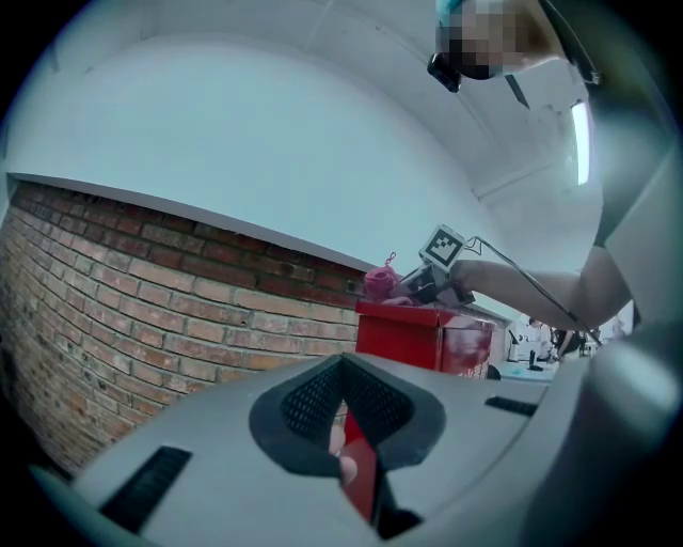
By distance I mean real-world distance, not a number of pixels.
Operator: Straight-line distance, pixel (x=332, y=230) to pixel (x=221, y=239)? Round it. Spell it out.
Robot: Thirteen inches.
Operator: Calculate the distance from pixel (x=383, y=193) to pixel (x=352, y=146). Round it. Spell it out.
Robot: Ten inches.
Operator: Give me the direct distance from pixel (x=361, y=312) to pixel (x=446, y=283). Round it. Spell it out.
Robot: Seven inches.
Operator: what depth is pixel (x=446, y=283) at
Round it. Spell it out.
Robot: Eleven inches.
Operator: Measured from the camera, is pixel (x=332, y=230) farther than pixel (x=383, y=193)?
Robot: No.
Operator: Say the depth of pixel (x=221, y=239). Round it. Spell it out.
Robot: Sixteen inches.
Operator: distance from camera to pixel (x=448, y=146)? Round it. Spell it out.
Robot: Fifty-two inches.
